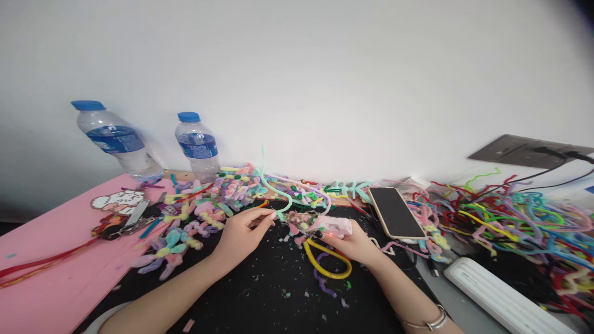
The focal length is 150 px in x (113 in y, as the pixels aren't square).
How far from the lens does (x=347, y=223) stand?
22.2 centimetres

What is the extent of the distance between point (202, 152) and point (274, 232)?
0.865 ft

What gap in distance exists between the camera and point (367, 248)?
237 mm

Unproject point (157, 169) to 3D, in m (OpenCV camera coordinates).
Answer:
(-0.349, 0.008, 0.367)

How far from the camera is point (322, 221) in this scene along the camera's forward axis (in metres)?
0.229

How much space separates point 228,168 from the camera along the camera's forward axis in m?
0.350

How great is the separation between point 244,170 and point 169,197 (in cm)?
17.6

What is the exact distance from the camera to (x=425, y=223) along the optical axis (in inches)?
13.51

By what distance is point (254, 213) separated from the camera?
24.8 centimetres

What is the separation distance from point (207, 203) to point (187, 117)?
22.7cm

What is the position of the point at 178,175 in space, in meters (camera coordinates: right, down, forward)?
(-0.327, 0.028, 0.403)

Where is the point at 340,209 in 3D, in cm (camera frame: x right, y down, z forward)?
(11.6, 14.8, 38.9)

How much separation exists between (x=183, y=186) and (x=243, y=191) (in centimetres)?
15.4

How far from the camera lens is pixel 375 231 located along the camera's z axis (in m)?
0.341

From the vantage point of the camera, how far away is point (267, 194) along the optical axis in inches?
15.28

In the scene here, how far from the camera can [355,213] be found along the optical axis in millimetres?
381

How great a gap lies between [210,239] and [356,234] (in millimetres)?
266
